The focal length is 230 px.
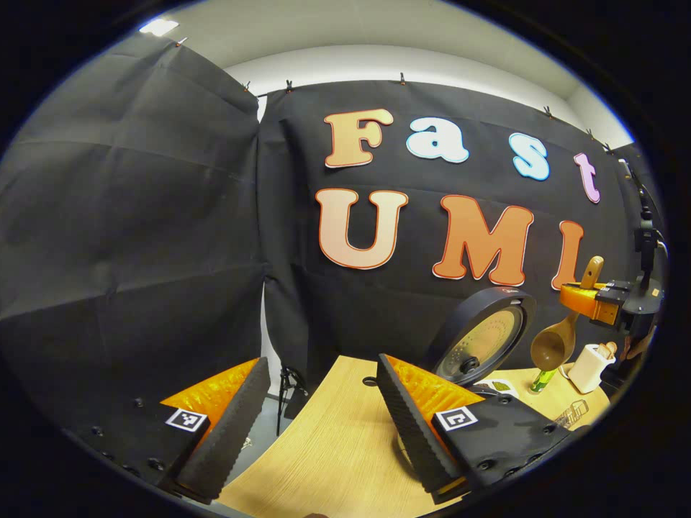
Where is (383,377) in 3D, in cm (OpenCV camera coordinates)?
(2.8, 9.1, 13.6)

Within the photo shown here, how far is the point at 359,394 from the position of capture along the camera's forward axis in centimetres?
57.0

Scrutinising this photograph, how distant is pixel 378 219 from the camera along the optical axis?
2.545 ft

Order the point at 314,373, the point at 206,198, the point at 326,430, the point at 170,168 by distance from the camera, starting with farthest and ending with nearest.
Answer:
the point at 314,373 > the point at 206,198 > the point at 170,168 > the point at 326,430

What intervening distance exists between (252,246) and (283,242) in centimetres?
13.9

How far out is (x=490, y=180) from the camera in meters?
0.665

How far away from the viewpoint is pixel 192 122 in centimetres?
47.9

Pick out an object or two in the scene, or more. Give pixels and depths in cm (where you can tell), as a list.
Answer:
- rice cooker lid (483, 337): 32.4 cm
- table (319, 446)

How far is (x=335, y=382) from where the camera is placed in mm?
629

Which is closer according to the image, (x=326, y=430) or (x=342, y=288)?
(x=326, y=430)

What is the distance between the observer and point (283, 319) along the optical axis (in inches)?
38.98

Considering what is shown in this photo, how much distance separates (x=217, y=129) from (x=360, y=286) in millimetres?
848

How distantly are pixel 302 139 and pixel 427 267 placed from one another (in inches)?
29.69

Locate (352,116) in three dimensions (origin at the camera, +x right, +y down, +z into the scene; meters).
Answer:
(0.047, -0.660, 0.777)

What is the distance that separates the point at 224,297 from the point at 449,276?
0.763 metres

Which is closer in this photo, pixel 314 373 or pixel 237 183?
pixel 237 183

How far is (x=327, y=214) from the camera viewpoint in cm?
82.9

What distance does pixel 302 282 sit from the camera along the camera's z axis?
0.965m
